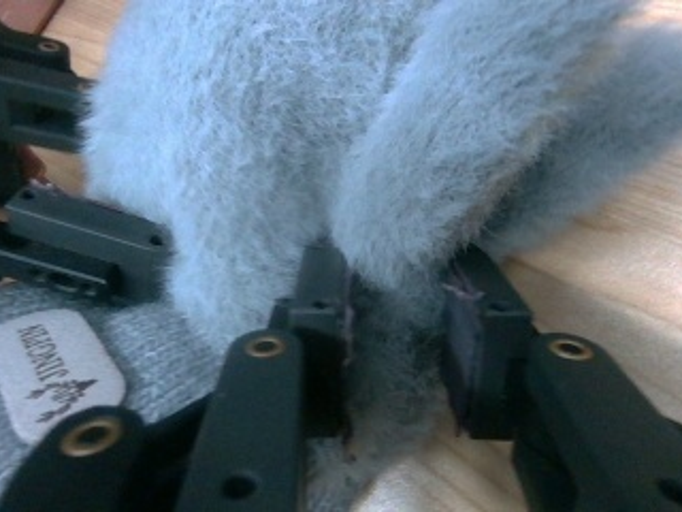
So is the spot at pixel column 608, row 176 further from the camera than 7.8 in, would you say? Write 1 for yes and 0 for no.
0

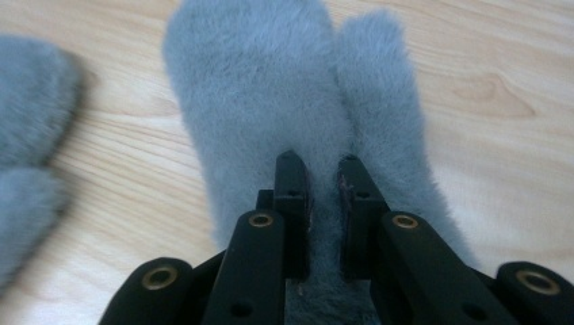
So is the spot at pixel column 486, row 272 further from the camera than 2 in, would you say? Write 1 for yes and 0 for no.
1

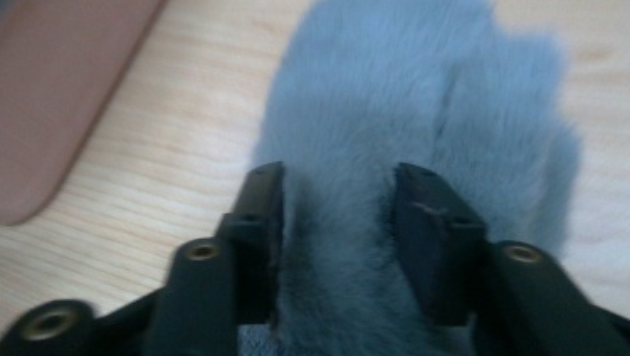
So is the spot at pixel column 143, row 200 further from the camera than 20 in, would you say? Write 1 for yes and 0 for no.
0

